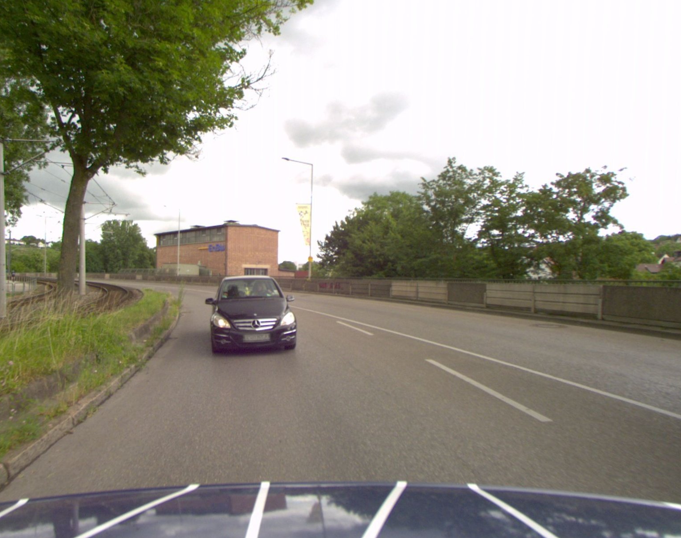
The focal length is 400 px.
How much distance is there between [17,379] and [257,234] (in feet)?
201

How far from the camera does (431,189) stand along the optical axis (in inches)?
1121

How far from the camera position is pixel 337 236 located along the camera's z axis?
43528 mm

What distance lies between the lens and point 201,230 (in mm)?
64462

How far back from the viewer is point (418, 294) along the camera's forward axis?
1949 cm

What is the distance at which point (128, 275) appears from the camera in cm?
6058

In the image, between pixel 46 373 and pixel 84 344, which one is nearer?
pixel 46 373

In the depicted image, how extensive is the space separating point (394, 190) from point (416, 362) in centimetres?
4488

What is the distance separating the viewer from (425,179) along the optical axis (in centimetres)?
2922

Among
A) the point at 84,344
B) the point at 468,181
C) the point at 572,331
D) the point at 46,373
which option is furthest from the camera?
the point at 468,181

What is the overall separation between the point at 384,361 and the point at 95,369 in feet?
16.5

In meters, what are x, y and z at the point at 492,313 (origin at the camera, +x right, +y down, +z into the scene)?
(4.88, 1.51, 14.58)

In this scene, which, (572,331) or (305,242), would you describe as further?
(305,242)

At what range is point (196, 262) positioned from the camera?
64.8 metres

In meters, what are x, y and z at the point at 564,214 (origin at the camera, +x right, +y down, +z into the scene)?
(11.70, -2.90, 24.47)

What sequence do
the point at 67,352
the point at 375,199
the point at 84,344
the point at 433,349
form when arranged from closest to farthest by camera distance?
the point at 67,352, the point at 84,344, the point at 433,349, the point at 375,199

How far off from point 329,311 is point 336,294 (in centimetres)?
908

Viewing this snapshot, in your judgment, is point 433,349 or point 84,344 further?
point 433,349

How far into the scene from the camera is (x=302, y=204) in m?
33.0

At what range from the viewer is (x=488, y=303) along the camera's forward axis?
50.6ft

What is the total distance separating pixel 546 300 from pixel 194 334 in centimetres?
1044

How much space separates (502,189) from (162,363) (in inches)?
903

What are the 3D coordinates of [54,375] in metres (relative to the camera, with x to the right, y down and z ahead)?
(-3.74, 1.39, 4.65)
